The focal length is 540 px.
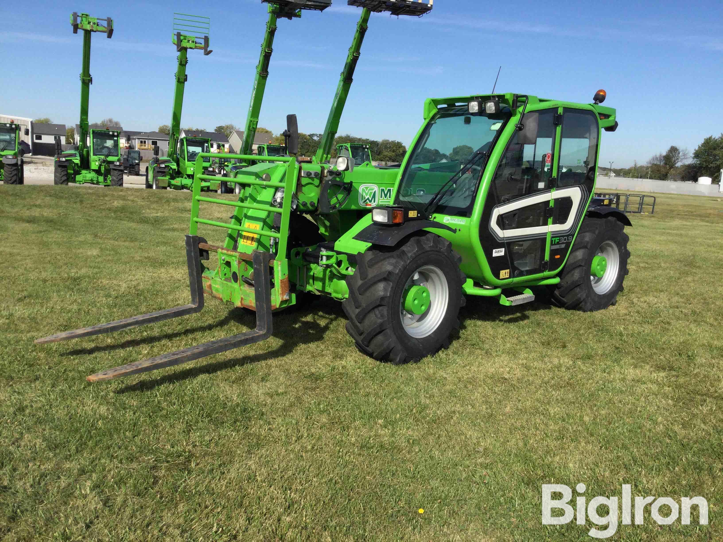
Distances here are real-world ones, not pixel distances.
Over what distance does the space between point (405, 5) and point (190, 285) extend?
1042cm

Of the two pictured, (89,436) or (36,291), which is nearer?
(89,436)

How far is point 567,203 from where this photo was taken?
614 centimetres

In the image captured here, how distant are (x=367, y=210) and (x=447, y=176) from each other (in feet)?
3.28

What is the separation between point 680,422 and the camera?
12.9 ft

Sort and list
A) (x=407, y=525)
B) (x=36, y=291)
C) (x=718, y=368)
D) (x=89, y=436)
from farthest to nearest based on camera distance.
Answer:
(x=36, y=291) → (x=718, y=368) → (x=89, y=436) → (x=407, y=525)

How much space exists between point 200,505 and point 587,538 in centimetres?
204

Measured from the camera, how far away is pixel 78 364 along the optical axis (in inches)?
176

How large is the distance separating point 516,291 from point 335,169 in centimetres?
254

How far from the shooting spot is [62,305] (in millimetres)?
6043

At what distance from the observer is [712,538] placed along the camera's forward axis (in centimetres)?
278

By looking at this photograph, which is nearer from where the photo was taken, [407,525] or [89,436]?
[407,525]

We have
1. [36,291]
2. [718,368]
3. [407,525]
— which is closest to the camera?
[407,525]

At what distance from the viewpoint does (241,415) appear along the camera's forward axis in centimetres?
379

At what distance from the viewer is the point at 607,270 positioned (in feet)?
23.7

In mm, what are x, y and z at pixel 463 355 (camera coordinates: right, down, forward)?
(970, 804, 5098)

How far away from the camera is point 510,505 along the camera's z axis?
2.98 metres

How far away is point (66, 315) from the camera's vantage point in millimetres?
5707

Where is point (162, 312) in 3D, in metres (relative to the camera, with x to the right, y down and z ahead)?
(-1.85, 0.38, 5.00)

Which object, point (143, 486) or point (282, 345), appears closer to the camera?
point (143, 486)

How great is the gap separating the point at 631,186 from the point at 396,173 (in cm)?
6172

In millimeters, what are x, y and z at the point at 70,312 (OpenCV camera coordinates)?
(-3147, 447, 5832)

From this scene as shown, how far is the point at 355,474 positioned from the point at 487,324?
3.31 m
